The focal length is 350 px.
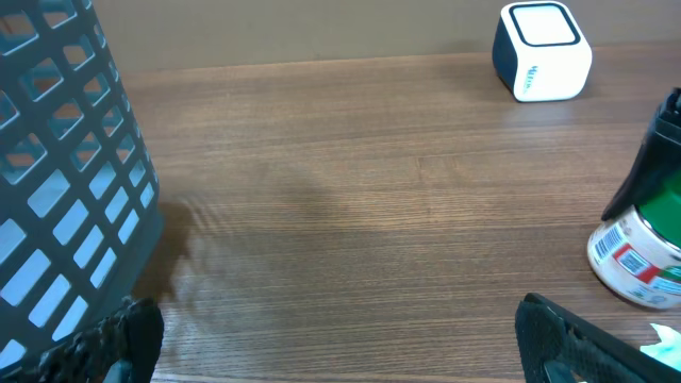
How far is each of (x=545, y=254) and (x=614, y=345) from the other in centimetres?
23.4

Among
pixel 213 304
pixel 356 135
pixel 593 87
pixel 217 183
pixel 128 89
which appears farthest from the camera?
pixel 128 89

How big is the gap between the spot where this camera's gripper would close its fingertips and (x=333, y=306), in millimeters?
166

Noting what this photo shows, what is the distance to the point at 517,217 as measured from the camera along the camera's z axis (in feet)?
0.999

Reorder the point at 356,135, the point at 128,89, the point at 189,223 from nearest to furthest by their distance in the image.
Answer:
the point at 189,223 < the point at 356,135 < the point at 128,89

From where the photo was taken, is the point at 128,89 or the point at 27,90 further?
the point at 128,89

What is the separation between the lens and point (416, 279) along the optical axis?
10.48 inches

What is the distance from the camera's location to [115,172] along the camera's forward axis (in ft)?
0.772

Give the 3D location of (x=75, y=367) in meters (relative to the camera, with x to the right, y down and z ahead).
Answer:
(-0.051, 0.033, 0.065)

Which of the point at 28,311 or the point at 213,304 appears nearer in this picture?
the point at 28,311

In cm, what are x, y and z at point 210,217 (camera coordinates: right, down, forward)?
(-12.6, 2.4, 33.0)

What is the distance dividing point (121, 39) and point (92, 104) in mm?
453

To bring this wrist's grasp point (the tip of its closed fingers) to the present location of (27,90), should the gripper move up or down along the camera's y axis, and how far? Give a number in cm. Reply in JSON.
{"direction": "up", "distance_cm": 8.6}

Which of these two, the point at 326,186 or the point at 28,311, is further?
the point at 326,186

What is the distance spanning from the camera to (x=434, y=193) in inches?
13.16

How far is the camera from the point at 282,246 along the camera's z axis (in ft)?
0.980

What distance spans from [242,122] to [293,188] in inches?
6.22

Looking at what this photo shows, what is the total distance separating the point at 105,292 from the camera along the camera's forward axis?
229mm

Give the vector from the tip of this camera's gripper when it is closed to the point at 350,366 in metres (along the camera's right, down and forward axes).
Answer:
(0.007, 0.079, 0.127)

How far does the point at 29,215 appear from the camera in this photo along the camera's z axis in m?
0.169

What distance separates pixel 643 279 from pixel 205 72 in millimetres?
613

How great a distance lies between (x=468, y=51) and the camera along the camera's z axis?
1.874ft

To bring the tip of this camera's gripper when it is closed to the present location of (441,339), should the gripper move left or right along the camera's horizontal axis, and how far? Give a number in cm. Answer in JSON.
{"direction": "right", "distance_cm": 6.8}

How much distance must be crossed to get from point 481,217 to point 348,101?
0.252 meters

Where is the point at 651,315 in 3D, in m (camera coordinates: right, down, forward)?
(0.211, 0.084, 0.233)

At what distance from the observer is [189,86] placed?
547mm

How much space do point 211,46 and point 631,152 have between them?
601 millimetres
